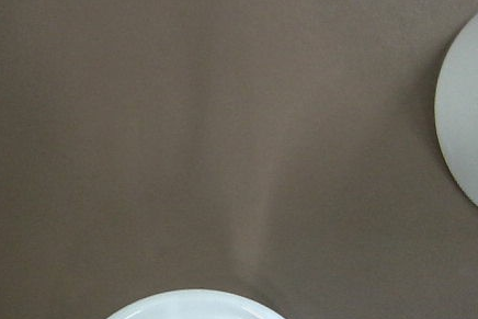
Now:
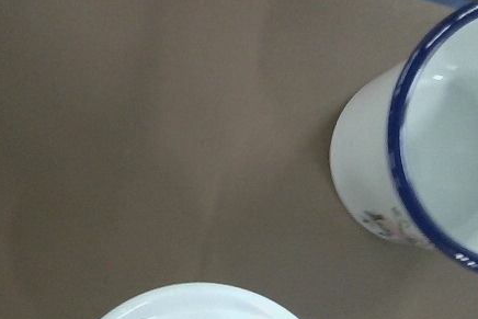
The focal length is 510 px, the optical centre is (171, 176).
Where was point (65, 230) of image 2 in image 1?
[46, 241]
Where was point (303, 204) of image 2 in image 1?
[397, 187]
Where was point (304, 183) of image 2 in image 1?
[398, 156]
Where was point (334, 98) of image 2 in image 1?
[437, 29]
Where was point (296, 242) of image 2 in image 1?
[390, 244]
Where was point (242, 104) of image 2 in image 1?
[305, 42]
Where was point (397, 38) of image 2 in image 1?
out of view
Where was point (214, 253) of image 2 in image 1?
[271, 265]
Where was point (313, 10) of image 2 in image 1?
out of view
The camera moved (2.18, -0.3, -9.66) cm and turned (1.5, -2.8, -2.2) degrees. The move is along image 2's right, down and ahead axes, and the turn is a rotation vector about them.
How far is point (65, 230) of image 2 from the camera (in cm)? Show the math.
Same point in image 1: (46, 241)
Lens distortion: small
Without the rotation = (46, 241) rotated by (-1.5, 2.8, 2.2) degrees = (69, 249)
Parallax in y = 249 - 230 = 19 px
Pixels from centre = 249 - 176 = 73 px
Depth = (focal length * move down - pixels from centre * move ahead) / parallax = (510 * (-0.3) - 73 * (-9.66)) / 19 = (-153 - (-705.18)) / 19 = 552.18 / 19 = 29.1 cm
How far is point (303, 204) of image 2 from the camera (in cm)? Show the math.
Same point in image 1: (397, 187)
Lens distortion: small
Without the rotation = (397, 187) rotated by (-1.5, 2.8, 2.2) degrees = (427, 210)
Parallax in x = 427 - 303 = 124 px
Pixels from centre = 427 - 171 = 256 px
Depth = (focal length * move right - pixels from centre * move ahead) / parallax = (510 * 2.18 - 256 * (-9.66)) / 124 = (1111.8 - (-2472.96)) / 124 = 3584.76 / 124 = 28.9 cm
